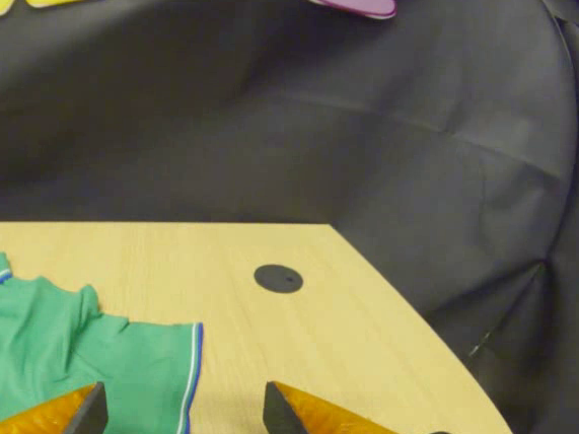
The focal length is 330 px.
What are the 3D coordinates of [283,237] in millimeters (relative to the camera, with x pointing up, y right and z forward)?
(-32, -8, 446)

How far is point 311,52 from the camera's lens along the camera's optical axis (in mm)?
365

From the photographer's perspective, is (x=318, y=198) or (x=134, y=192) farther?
(x=318, y=198)

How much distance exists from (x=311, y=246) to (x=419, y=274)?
0.211 m

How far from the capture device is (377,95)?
0.404 metres

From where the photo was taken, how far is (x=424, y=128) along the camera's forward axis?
42.4cm

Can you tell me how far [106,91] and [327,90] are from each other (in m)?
0.279

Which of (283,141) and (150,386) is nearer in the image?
(150,386)

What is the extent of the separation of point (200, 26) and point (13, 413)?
46.0cm

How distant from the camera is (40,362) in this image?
6.02 inches

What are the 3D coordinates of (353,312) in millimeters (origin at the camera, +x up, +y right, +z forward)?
(-106, 70, 314)

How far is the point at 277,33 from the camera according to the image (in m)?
0.343

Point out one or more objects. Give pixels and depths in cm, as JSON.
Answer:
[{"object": "table", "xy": [246, 330], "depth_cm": 25.9}]

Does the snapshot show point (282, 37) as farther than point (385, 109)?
No

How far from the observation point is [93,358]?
183 mm

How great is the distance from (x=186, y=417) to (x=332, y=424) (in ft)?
0.386

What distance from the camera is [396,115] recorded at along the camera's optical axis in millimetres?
418

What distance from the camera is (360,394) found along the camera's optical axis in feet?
0.703
